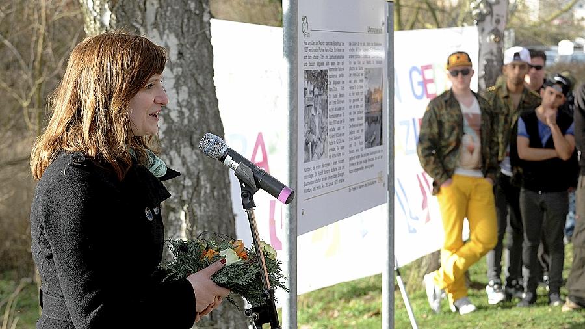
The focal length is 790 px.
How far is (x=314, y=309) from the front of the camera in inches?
291

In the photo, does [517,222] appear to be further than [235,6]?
No

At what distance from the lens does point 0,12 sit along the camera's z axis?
7.55 m

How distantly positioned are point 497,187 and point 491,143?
2.19ft

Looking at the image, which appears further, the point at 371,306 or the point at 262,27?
the point at 371,306

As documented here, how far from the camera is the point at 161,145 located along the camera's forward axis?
4.18 m

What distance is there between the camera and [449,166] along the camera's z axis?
21.1ft

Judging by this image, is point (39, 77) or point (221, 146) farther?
point (39, 77)

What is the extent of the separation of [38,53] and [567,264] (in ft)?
20.0

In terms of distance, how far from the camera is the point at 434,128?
6.37 m

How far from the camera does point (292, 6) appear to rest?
293 centimetres

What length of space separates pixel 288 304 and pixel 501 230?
4.50m

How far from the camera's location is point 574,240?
250 inches

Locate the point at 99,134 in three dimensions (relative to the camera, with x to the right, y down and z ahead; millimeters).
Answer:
(-525, -80, 2148)

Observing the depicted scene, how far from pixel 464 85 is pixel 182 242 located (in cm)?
447

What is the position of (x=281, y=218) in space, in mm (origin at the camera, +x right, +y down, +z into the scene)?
(-69, 327, 4832)

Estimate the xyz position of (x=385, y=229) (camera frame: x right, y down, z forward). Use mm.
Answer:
(513, 356, 4359)

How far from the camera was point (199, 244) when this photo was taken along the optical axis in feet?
8.10

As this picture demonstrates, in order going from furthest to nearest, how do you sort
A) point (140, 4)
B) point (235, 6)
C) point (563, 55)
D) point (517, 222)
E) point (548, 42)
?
point (563, 55) > point (548, 42) > point (235, 6) > point (517, 222) > point (140, 4)

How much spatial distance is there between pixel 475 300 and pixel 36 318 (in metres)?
4.10

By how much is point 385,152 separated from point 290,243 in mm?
1372

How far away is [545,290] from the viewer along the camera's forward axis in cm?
744

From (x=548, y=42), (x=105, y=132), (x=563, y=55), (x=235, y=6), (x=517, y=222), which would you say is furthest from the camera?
(x=563, y=55)
